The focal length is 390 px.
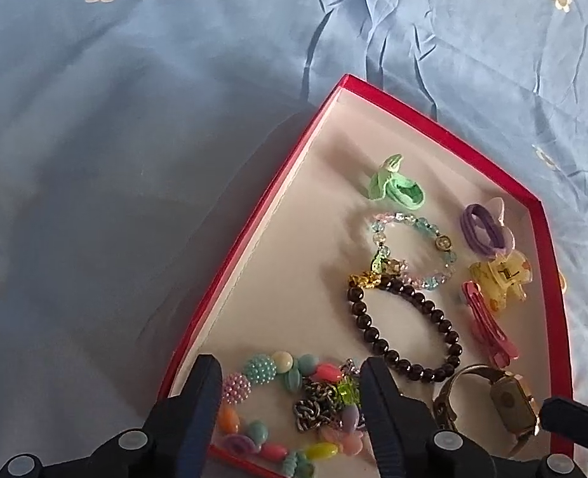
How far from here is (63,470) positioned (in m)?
0.066

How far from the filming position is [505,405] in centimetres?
18.0

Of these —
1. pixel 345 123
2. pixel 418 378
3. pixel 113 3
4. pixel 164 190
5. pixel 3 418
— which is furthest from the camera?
pixel 113 3

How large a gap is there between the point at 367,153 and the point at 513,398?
0.634 feet

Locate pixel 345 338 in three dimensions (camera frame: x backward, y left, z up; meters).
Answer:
(-0.181, -0.025, -0.047)

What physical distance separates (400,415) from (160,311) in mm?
116

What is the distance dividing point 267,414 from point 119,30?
0.357 m

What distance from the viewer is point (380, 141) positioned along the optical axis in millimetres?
299

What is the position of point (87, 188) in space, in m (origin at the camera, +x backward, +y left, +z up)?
(-0.200, 0.117, 0.030)

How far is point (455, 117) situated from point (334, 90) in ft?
0.603

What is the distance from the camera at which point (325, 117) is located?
285 millimetres

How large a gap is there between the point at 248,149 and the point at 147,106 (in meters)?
0.084

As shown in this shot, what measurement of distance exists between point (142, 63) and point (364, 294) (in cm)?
25.4

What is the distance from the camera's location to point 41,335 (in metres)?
0.143

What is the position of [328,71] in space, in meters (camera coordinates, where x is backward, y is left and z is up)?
(-0.386, -0.036, 0.177)

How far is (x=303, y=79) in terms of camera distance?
367mm

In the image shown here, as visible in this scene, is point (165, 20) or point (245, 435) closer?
point (245, 435)

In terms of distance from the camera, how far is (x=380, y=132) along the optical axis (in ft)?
1.005

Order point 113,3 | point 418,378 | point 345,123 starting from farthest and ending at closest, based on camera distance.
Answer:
1. point 113,3
2. point 345,123
3. point 418,378

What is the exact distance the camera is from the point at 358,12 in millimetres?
406

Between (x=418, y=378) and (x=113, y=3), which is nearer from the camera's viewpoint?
(x=418, y=378)

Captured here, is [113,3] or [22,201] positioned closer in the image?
[22,201]

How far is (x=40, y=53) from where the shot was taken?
26.5 centimetres
